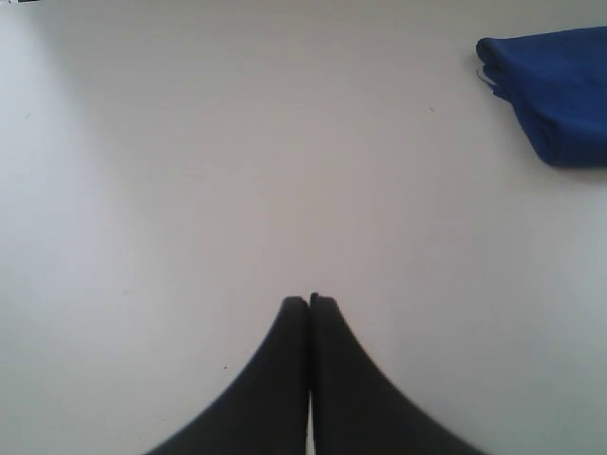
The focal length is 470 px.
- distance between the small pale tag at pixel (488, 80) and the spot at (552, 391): 292 mm
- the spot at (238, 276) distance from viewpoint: 277 mm
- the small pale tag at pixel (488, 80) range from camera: 426 mm
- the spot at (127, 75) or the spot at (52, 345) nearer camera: the spot at (52, 345)
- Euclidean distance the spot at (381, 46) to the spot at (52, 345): 399 mm
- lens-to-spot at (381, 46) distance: 487 mm
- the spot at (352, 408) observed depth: 70 mm
